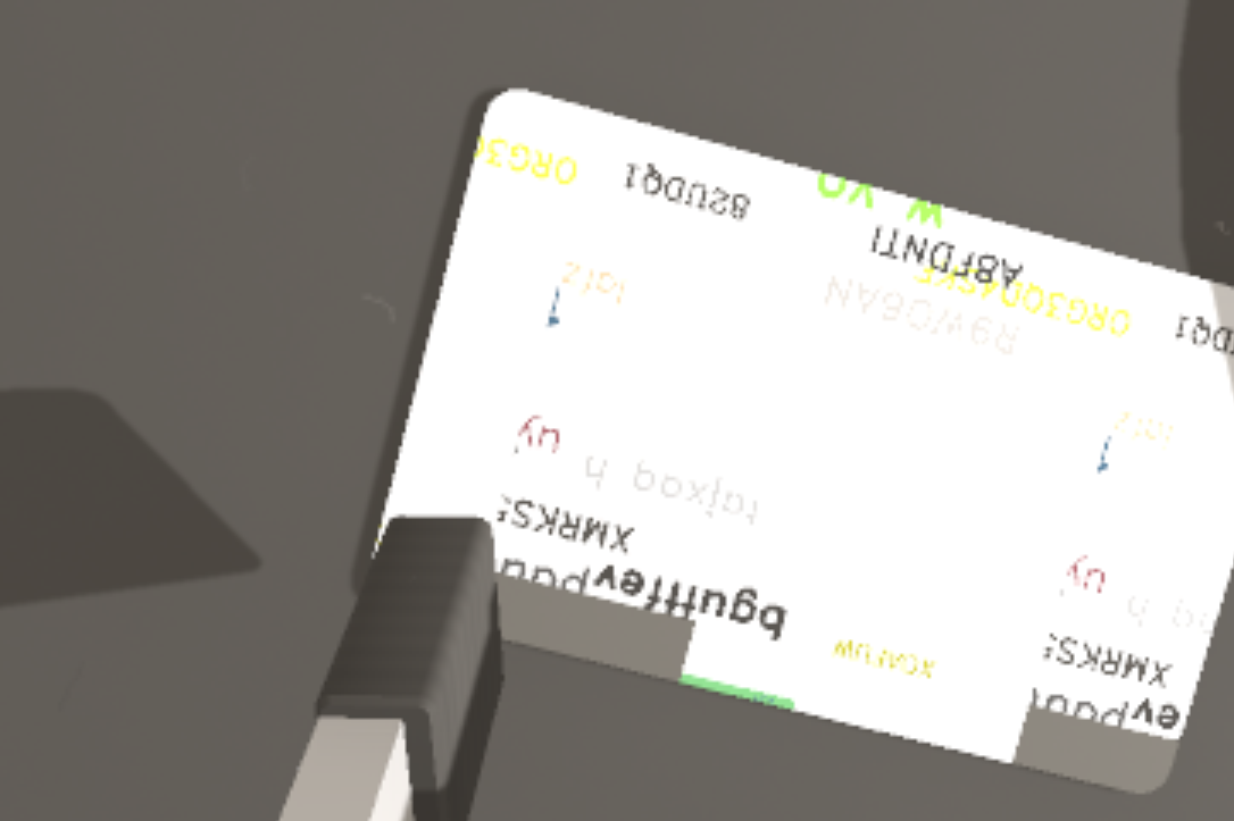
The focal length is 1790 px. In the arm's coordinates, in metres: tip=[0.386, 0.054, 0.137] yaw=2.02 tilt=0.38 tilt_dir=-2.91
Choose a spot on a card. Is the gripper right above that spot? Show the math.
Card: pixel (840, 444)
Going straight down, the gripper lands at: (859, 514)
Gap right in the image ≈ -0.002 m
Gap up in the image ≈ 0.007 m
Image right, in the arm's axes = (cos(yaw), sin(yaw)) = (cos(2.02), sin(2.02)) = (-0.434, 0.901)
Image up, in the arm's axes = (-sin(yaw), cos(yaw)) = (-0.901, -0.434)
Move = gap right * image right + gap up * image up = -0.002 * (-0.434, 0.901) + 0.007 * (-0.901, -0.434) = (-0.005, -0.005) m
Goal = tip + move = (0.386, 0.054) + (-0.005, -0.005) = (0.381, 0.049) m
Length of the move = sqrt((-0.005)^2 + (-0.005)^2) = 0.007 m
Lined up (within 0.02 m)? 0.007 < 0.02, so yes
